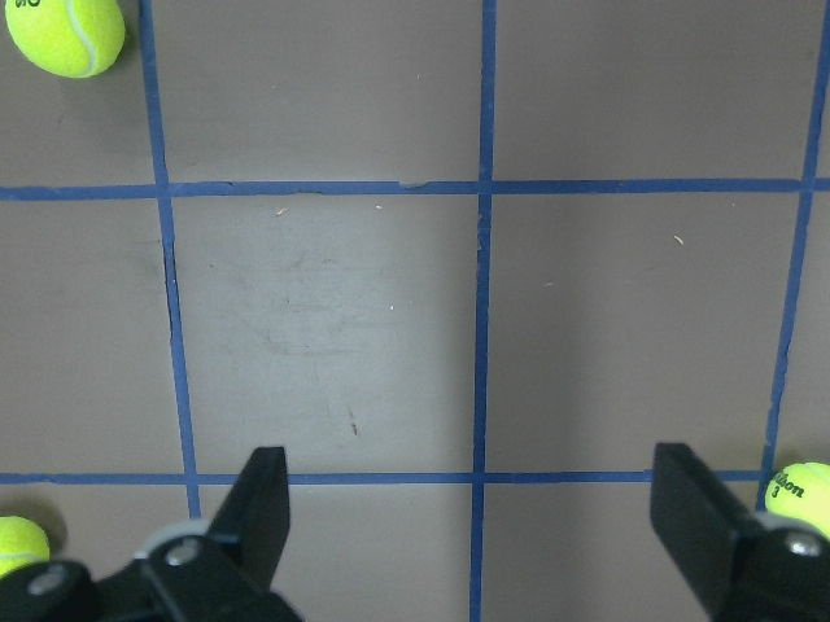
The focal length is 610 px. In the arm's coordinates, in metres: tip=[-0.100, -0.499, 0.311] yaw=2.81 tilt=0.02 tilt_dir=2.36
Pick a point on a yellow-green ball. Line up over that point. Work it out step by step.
Yellow-green ball: at (70, 38)
Spot straight below the gripper: (442, 272)
Offset right in the image ~ -0.230 m
Offset up in the image ~ 0.161 m
Image right, in the arm's axes = (cos(yaw), sin(yaw)) = (cos(2.81), sin(2.81)) = (-0.946, 0.326)
Image up, in the arm's axes = (-sin(yaw), cos(yaw)) = (-0.326, -0.946)
Move = offset right * image right + offset up * image up = -0.230 * (-0.946, 0.326) + 0.161 * (-0.326, -0.946) = (0.165, -0.227) m
New position = tip + move = (-0.100, -0.499) + (0.165, -0.227) = (0.065, -0.726) m
Distance to move = sqrt(0.165**2 + (-0.227)**2) = 0.281 m
Lined up already (within 0.02 m)? 0.281 >= 0.02, so no
